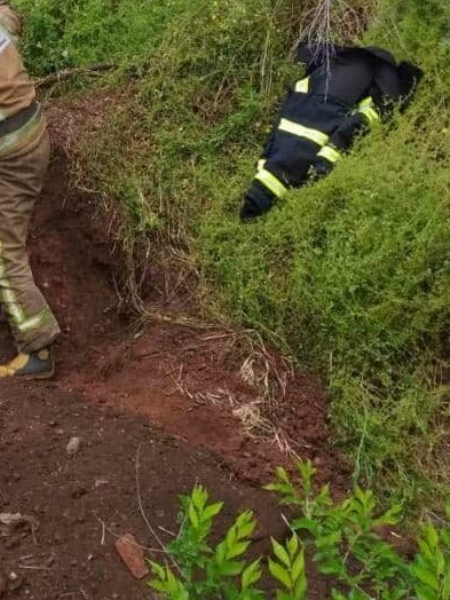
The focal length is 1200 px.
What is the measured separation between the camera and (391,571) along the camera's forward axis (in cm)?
291

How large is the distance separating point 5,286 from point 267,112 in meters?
1.73

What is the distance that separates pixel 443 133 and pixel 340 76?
626 mm

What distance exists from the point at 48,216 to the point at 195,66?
45.6 inches

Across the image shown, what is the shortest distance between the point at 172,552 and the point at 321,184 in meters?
3.10

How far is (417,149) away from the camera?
565 centimetres

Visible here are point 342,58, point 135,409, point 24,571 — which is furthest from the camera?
point 342,58

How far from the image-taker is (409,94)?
5.99 m

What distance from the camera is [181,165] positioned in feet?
20.1

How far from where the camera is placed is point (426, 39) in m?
6.14

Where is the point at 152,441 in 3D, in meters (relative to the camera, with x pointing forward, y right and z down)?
(4.79, -0.29, 0.55)

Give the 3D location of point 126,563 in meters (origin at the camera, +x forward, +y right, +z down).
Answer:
(4.17, -0.34, 0.89)

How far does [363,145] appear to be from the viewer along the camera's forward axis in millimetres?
5751

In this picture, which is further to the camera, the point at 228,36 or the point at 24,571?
the point at 228,36

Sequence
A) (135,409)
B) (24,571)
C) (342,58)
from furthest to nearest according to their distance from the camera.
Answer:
(342,58)
(135,409)
(24,571)

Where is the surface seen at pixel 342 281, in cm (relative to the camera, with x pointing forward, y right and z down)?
(523, 50, -9)

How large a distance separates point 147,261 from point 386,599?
326 centimetres

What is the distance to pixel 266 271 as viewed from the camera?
550cm

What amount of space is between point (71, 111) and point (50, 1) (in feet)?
2.84

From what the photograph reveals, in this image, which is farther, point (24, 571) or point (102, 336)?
point (102, 336)

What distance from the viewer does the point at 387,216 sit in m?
5.31

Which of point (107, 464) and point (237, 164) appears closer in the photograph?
point (107, 464)

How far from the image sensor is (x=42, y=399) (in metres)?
5.10
